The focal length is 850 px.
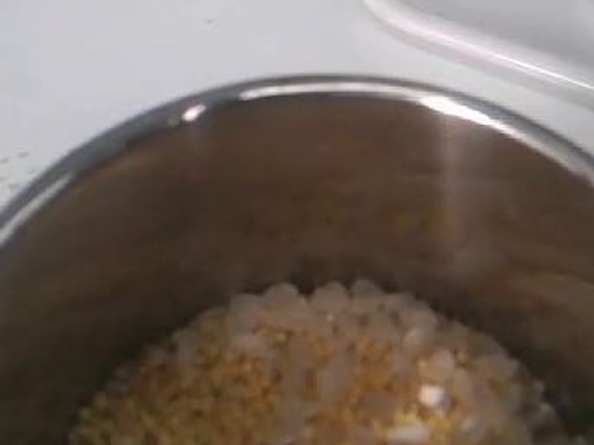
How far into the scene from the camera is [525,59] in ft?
0.673

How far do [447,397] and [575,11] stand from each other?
158 mm

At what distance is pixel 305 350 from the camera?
0.102 metres

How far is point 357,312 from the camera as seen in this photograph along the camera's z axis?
110 mm

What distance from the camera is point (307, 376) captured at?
97 mm

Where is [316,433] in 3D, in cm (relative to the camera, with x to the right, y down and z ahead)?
(0.2, 2.2, 9.0)

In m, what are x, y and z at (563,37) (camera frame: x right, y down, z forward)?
(0.069, -0.048, 0.215)

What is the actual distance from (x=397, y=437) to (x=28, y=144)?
0.143 m

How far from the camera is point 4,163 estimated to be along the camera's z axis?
7.80 inches

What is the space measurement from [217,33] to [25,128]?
0.056 meters

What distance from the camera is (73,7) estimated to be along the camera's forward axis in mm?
241

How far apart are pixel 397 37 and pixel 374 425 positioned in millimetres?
149

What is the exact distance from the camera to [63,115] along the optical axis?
0.209 m

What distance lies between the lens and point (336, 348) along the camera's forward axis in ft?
0.338

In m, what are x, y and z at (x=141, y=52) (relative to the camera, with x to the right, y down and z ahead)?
(-0.041, -0.045, 0.225)

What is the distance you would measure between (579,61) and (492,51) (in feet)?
0.072

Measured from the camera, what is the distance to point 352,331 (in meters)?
0.107
